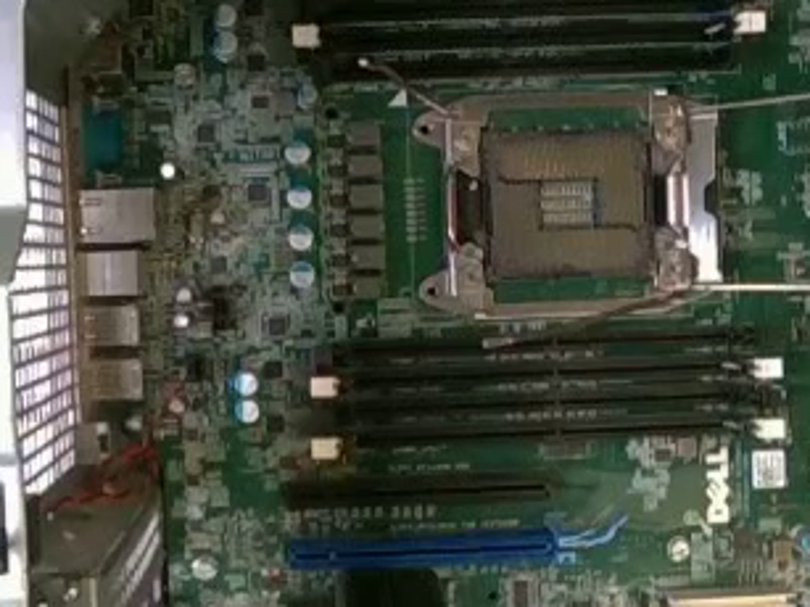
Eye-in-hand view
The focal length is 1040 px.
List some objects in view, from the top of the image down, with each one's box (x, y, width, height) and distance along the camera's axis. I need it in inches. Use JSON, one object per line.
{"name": "black memory slot", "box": [335, 322, 420, 37], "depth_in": 13.9}
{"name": "black memory slot", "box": [338, 372, 417, 48], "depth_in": 14.0}
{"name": "black memory slot", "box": [343, 404, 412, 45], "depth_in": 14.0}
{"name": "black memory slot", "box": [282, 472, 269, 40], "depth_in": 14.0}
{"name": "blue expansion slot", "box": [288, 528, 271, 42], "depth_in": 13.8}

